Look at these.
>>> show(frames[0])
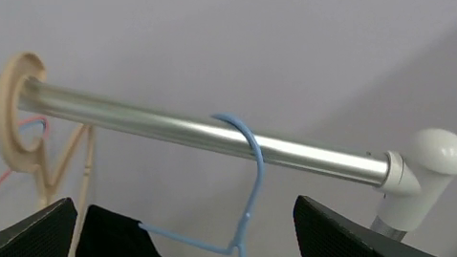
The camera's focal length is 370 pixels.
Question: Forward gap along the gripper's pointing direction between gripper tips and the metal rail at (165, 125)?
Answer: The metal rail at (165, 125): 7.3 centimetres.

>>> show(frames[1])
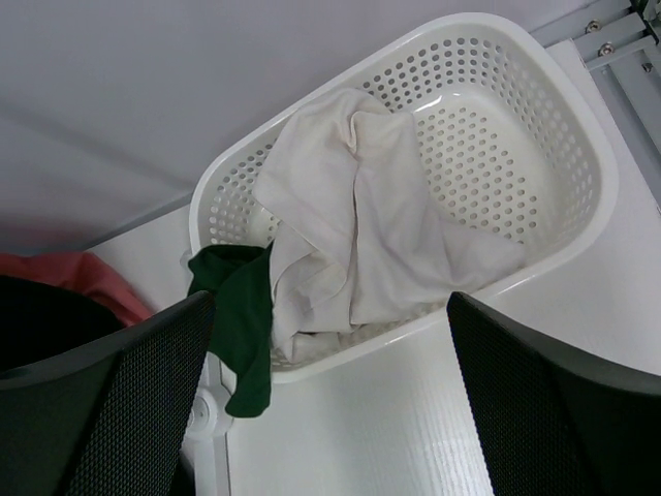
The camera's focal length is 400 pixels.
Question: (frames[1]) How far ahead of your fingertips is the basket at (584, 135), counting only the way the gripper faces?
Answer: About 17.3 centimetres.

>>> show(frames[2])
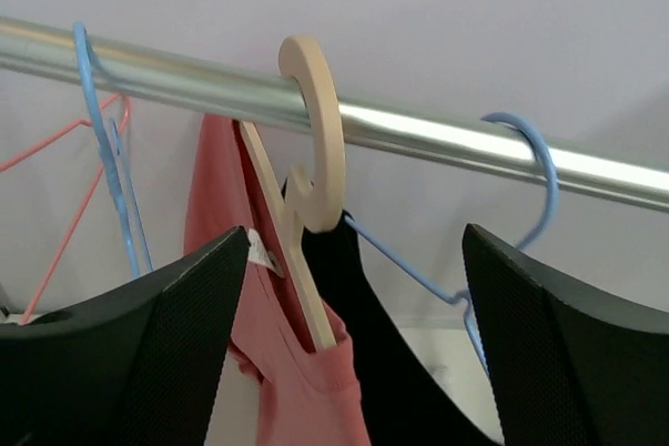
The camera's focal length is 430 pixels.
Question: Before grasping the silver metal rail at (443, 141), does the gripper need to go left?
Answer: No.

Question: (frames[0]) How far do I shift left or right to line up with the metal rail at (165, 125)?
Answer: About 1.1 centimetres to the left, I think.

